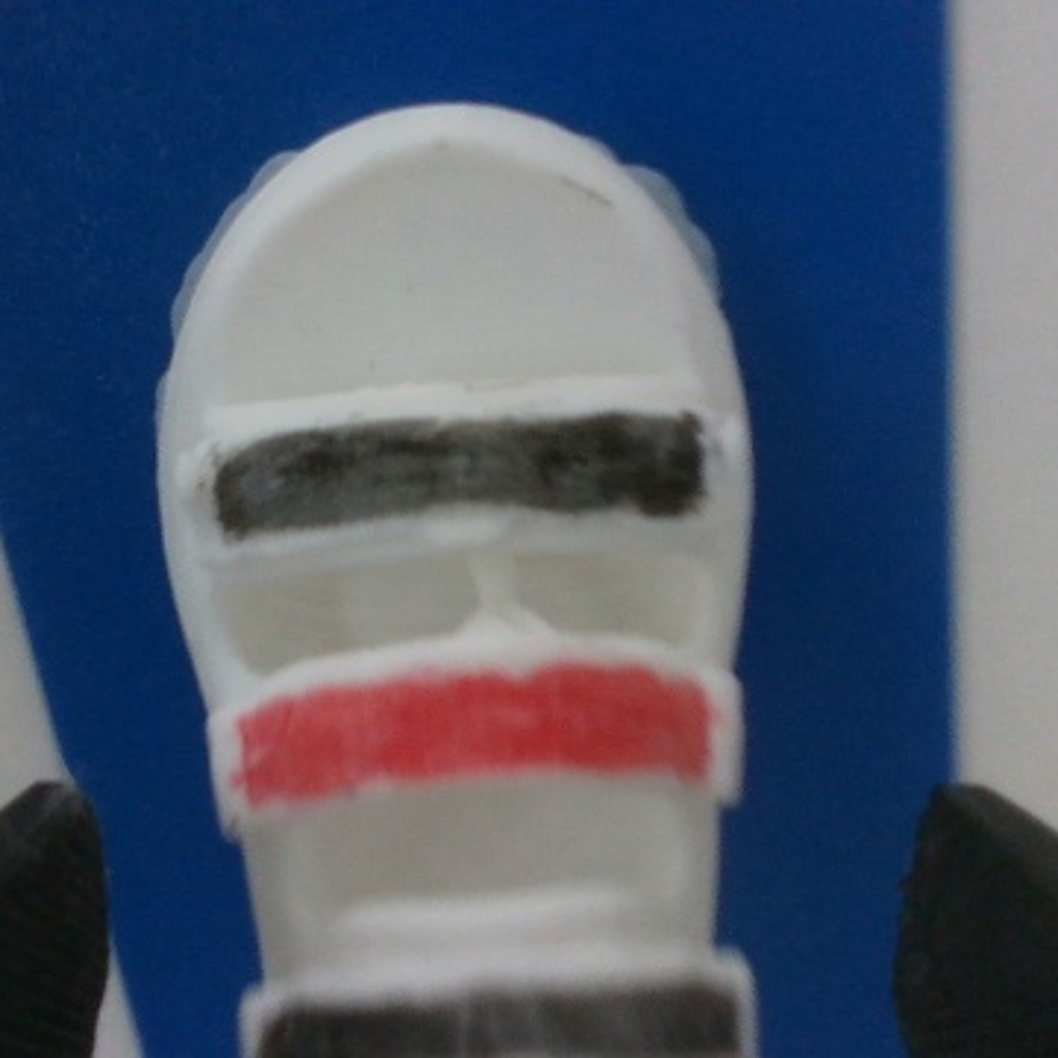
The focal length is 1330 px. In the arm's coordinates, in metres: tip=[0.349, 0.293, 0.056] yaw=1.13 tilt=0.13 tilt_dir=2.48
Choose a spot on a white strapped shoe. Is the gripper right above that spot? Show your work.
White strapped shoe: pixel (459, 589)
Spot straight below the gripper: (503, 880)
Gap right in the image ≈ -0.003 m
Gap up in the image ≈ 0.026 m
Image right, in the arm's axes = (cos(yaw), sin(yaw)) = (cos(1.13), sin(1.13)) = (0.427, 0.904)
Image up, in the arm's axes = (-sin(yaw), cos(yaw)) = (-0.904, 0.427)
Move = gap right × image right + gap up × image up = -0.003 × (0.427, 0.904) + 0.026 × (-0.904, 0.427) = (-0.025, 0.008) m
Goal = tip + move = (0.349, 0.293) + (-0.025, 0.008) = (0.324, 0.301) m
Distance to move = √((-0.025)² + 0.008²) = 0.026 m
Lined up (within 0.02 m)? 0.026 ≥ 0.02, so no
